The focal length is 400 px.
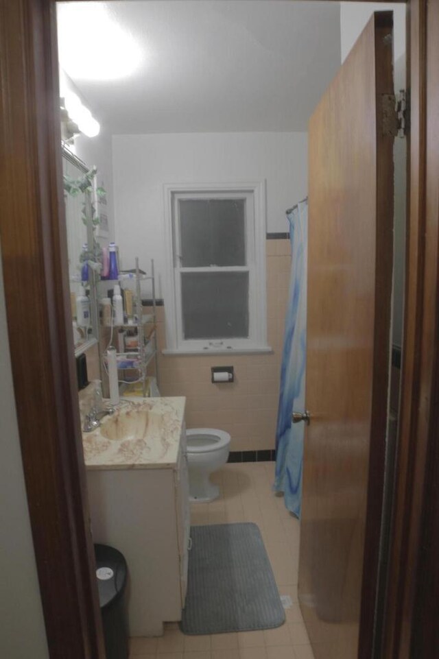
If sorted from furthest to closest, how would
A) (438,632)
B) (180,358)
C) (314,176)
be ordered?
(180,358) > (314,176) > (438,632)

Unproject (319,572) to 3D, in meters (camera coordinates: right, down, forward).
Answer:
(0.35, 0.85, 1.41)

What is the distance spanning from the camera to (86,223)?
2.05 metres

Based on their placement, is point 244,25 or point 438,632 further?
point 244,25

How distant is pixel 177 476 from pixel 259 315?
1662 millimetres

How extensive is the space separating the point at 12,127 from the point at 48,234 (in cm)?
18

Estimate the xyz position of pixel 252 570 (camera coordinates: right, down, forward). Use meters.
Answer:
(0.16, 1.20, 2.01)

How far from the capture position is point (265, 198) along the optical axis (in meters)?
2.86

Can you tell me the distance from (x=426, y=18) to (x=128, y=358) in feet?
6.47

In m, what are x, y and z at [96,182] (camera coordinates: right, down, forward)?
(-0.70, -0.84, 2.31)

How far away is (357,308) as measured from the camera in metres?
1.04

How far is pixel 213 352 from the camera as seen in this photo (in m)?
2.96

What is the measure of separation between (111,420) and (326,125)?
1508 millimetres

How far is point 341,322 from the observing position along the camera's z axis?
117 cm

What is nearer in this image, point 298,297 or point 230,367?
point 298,297

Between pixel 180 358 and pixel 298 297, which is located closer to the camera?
pixel 298 297

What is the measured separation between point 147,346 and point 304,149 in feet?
5.73

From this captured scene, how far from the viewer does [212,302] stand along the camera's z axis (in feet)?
10.00

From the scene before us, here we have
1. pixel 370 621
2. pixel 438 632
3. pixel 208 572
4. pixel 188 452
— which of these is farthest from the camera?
pixel 188 452

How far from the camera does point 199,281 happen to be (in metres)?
3.02

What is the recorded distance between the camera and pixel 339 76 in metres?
1.11

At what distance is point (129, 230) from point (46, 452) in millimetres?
2283

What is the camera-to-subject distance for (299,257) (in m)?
2.43
